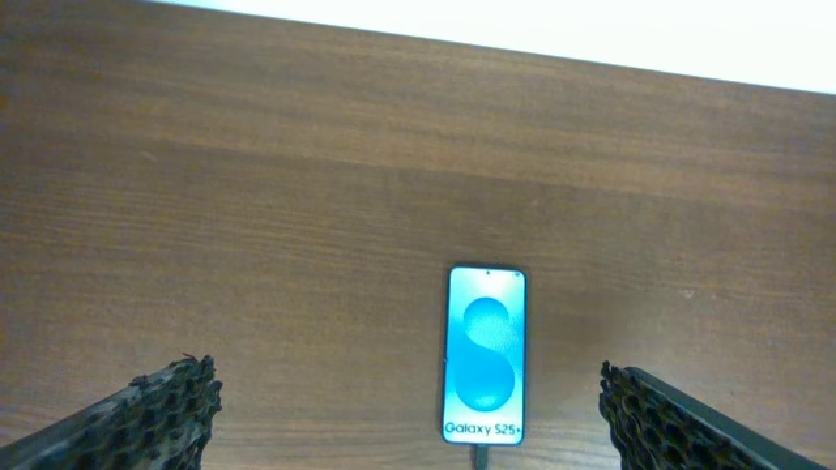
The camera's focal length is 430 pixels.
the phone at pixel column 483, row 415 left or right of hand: Right.
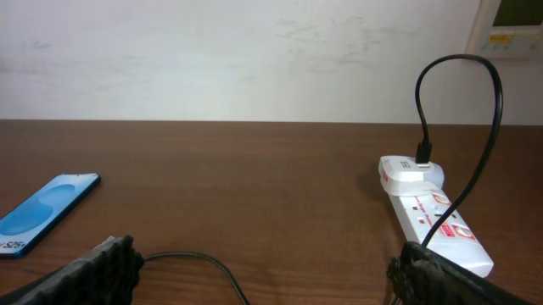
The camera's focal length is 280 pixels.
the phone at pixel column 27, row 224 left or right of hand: Left.
